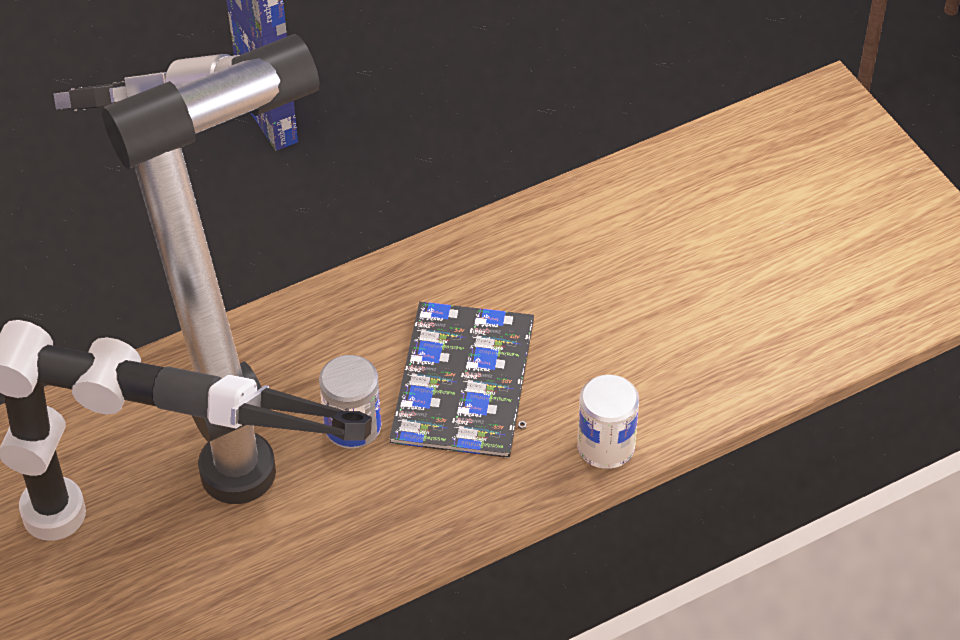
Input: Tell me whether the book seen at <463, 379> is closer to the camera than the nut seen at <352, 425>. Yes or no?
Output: no
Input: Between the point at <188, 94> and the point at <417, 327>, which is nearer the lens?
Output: the point at <188, 94>
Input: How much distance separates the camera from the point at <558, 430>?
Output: 2.78 meters
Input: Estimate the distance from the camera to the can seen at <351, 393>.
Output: 2.68 meters
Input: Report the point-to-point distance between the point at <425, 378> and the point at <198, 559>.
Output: 0.39 meters
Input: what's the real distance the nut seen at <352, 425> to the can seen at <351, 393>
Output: 0.32 meters
